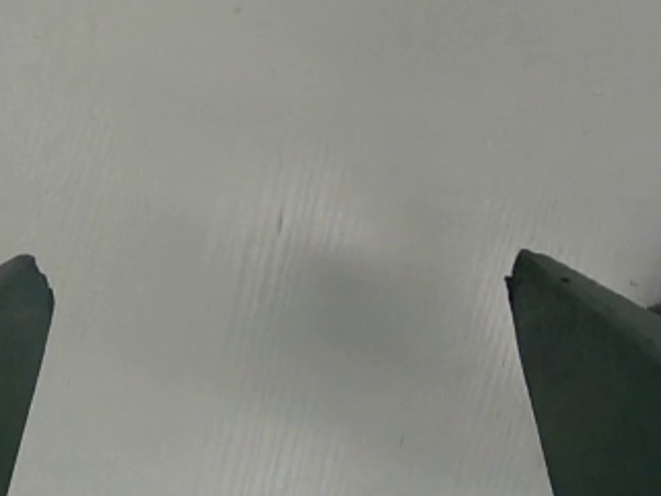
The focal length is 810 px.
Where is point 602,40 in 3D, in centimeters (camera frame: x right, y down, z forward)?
(11.7, -9.0, 34.5)

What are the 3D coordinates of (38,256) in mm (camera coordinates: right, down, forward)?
(-135, 4, 366)

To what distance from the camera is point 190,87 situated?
35.9 cm

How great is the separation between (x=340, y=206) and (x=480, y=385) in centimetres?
9.7

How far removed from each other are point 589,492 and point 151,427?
27.7cm

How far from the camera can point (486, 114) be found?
0.349 m

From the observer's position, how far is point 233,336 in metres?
0.360

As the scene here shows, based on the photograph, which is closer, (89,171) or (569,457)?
(569,457)

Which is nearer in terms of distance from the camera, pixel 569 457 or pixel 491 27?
pixel 569 457

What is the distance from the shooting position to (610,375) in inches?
4.22

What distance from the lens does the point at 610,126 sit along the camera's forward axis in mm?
346

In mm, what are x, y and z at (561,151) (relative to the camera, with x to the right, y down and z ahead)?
(99, -42, 347)

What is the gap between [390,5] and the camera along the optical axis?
35.2cm

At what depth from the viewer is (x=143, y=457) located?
364mm

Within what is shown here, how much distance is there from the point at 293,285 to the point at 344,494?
92 millimetres

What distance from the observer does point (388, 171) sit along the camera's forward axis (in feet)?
1.158

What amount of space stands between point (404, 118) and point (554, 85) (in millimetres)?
66

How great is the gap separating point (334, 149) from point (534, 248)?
9.5 cm

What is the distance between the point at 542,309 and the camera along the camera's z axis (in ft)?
0.441

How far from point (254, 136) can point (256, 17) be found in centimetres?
5.5
